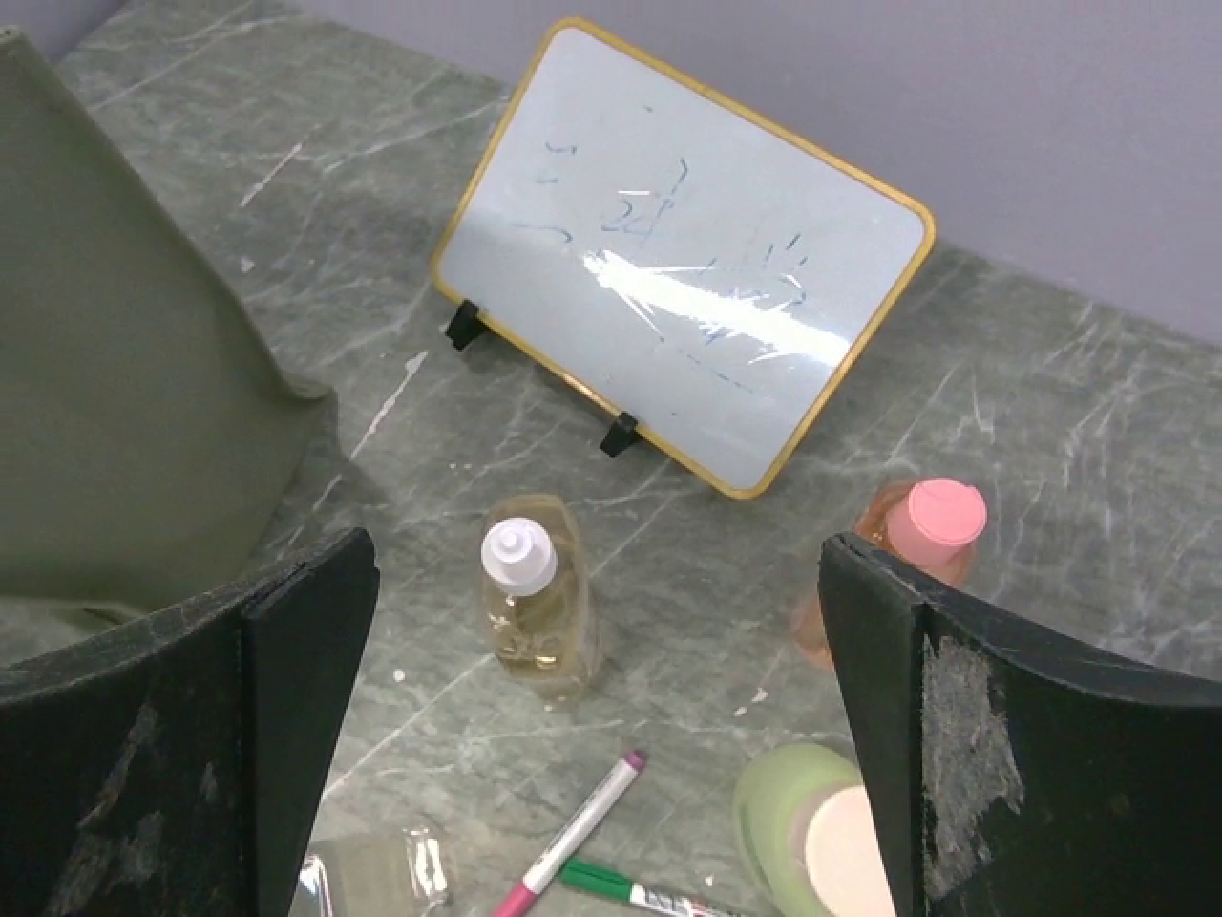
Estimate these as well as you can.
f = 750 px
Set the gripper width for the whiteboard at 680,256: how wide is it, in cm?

20.9 cm

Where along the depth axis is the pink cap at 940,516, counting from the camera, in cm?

29.7 cm

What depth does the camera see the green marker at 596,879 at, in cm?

41.6 cm

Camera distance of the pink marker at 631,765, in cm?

44.2 cm

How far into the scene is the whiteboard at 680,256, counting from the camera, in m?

0.494 m

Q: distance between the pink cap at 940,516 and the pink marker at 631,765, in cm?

24.7 cm

